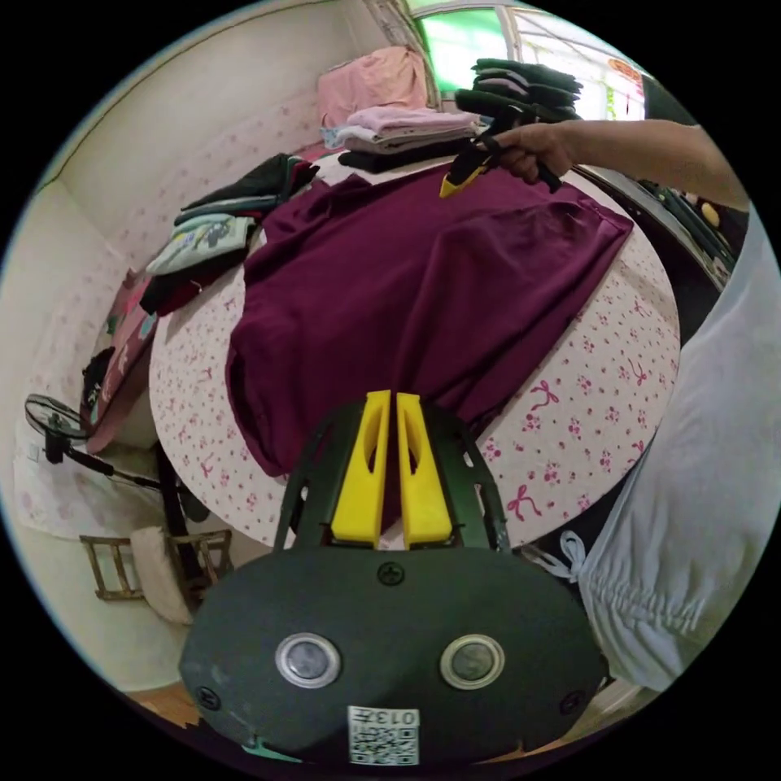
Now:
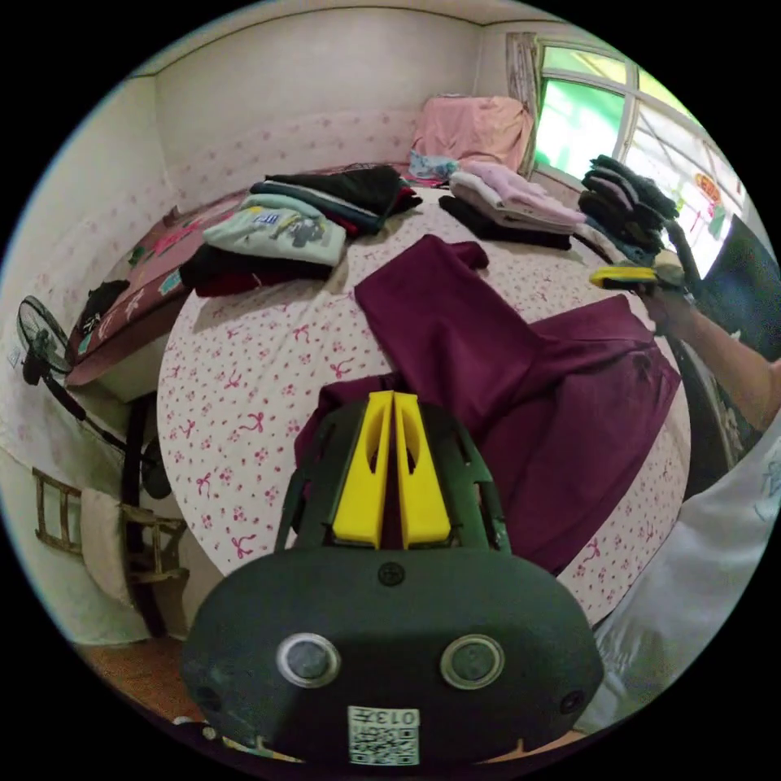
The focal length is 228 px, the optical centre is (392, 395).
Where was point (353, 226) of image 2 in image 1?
[258, 213]
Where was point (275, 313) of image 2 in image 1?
[214, 301]
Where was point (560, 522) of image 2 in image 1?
[460, 356]
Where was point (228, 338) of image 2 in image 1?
[187, 334]
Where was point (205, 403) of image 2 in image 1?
[178, 383]
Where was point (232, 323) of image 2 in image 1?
[188, 323]
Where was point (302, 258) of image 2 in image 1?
[218, 253]
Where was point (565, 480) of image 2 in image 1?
[454, 313]
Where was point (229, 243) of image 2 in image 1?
[165, 268]
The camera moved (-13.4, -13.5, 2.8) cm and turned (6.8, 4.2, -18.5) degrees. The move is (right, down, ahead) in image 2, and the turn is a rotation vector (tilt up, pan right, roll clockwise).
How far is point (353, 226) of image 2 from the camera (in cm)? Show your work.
Same point in image 1: (258, 213)
Lens distortion: too large to triangulate
Depth by eye ≈ 43.9 cm
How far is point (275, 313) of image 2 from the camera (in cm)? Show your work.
Same point in image 1: (214, 301)
Lens distortion: too large to triangulate
Depth by eye ≈ 36.3 cm
